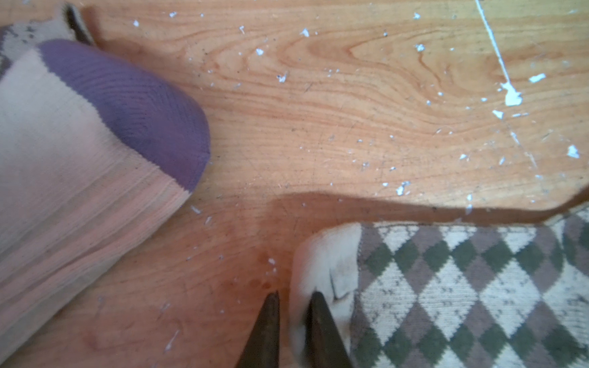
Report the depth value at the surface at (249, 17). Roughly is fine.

5 in

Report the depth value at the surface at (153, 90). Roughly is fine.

3 in

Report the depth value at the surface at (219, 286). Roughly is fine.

4 in

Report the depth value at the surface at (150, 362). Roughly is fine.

4 in

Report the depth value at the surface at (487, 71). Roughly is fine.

5 in

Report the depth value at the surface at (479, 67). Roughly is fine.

5 in

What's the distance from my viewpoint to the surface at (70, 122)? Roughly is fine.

4 in

